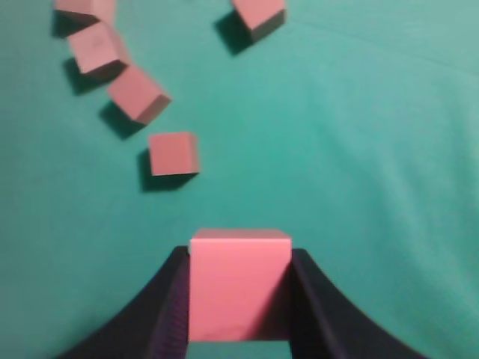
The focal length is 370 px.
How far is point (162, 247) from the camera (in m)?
0.300
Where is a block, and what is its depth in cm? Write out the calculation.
Pixel: (174, 152)
Edge pixels: (149, 155), (196, 152)
Span in the image = √((196 − 149)² + (155 − 152)²) = 47 px
True span ≈ 3.6 cm
Distance from the camera = focal length × true span ÷ span in the image = 370 × 3.6 ÷ 47 = 28.3 cm
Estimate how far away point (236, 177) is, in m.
0.293
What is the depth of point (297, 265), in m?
0.103
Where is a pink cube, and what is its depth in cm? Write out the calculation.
Pixel: (238, 269)
Edge pixels: (190, 284), (288, 286)
Span in the image = √((288 − 190)² + (286 − 284)²) = 98 px
True span ≈ 2.9 cm
Distance from the camera = focal length × true span ÷ span in the image = 370 × 2.9 ÷ 98 = 10.9 cm
